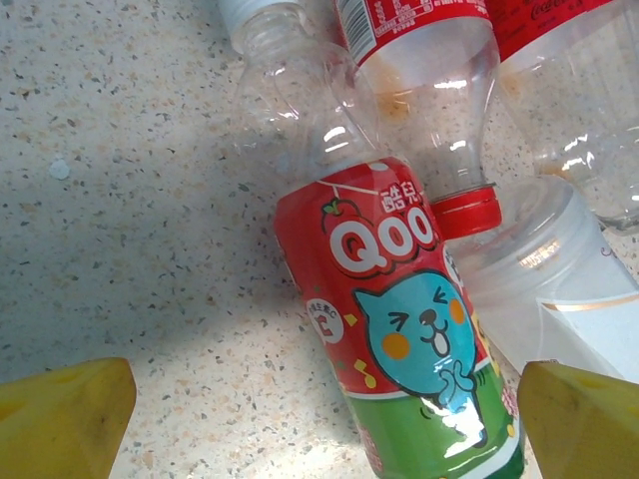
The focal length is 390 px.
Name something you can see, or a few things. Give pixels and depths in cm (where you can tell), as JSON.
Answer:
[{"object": "clear bottle", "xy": [559, 289]}, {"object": "Qoo bottle", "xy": [399, 319], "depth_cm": 12.5}]

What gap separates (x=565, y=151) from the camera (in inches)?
9.59

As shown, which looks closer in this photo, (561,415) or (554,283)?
(561,415)

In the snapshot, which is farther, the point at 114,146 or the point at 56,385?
the point at 114,146

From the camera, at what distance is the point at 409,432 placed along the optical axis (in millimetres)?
126

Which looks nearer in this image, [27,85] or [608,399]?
[608,399]

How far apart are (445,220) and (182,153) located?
0.379ft

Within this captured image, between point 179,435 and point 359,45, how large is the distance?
17.5 cm

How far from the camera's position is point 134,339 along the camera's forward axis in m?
0.15

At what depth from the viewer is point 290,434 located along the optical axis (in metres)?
0.17

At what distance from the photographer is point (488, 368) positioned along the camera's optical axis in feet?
0.44

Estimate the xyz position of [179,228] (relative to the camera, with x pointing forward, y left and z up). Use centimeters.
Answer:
(16.4, 5.9, 0.5)

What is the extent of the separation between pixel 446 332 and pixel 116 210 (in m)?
0.14

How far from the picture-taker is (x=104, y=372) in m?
0.08

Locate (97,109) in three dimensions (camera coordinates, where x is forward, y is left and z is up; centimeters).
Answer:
(15.9, 9.2, 5.4)

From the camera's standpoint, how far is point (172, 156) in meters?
0.17

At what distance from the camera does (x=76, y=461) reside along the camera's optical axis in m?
0.07

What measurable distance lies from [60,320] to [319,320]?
0.322ft
